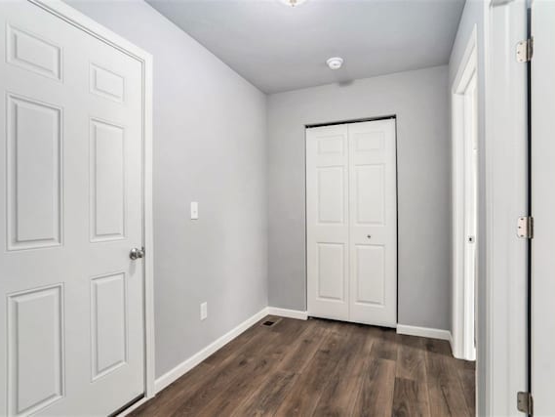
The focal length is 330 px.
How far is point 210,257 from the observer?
2667 mm

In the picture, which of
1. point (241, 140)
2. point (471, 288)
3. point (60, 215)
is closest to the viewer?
point (60, 215)

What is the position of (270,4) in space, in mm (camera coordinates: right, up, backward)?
(-44, 1249, -2040)

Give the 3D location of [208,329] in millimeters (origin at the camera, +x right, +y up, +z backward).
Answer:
(-550, -957, -2624)

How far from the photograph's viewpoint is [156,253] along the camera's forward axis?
2.10 meters

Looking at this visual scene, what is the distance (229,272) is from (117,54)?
1.88m

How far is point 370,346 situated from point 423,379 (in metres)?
0.58

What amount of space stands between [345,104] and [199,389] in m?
2.75

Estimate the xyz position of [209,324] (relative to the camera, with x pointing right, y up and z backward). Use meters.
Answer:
(-0.55, -0.92, -2.64)

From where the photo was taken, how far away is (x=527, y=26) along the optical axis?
1389 mm

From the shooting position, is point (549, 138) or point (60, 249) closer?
point (549, 138)

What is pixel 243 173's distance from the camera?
10.5 feet

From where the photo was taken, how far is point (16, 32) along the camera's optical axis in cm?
136

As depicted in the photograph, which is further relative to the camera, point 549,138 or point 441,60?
point 441,60

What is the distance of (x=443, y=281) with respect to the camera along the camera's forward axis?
9.80ft

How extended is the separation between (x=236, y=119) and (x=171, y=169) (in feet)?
3.54

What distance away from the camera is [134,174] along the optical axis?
6.35 ft

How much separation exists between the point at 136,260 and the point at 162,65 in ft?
4.13

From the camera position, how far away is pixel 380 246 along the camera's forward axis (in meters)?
3.25

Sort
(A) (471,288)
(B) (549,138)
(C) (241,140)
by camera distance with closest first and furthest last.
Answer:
1. (B) (549,138)
2. (A) (471,288)
3. (C) (241,140)

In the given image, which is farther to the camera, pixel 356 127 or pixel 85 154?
pixel 356 127

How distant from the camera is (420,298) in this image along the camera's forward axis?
307cm

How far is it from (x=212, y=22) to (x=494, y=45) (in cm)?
169
